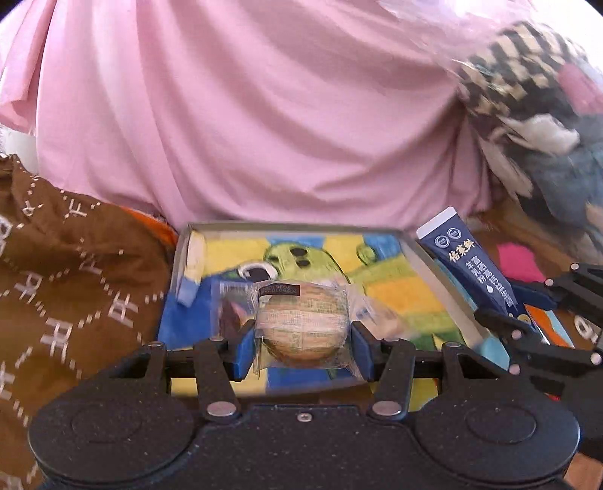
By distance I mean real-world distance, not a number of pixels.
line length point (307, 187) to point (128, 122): 274 mm
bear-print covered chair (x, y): not visible
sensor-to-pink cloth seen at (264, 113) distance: 363 mm
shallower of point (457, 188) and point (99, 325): point (99, 325)
